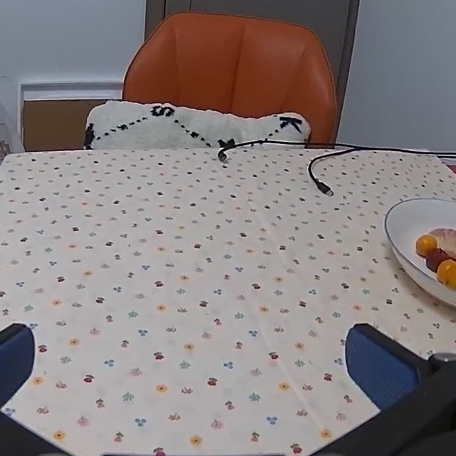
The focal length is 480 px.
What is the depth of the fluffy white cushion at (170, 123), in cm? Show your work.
Physical span ≈ 47.3 cm
Edge pixels: (86, 125), (307, 122)
Apparent span = √((307 − 86)² + (125 − 122)²) = 221 px
Depth = focal length × physical span / apparent span = 480 × 47.3 / 221 = 102.7 cm
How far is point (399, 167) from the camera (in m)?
0.713
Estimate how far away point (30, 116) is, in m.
1.733
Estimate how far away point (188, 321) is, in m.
0.387
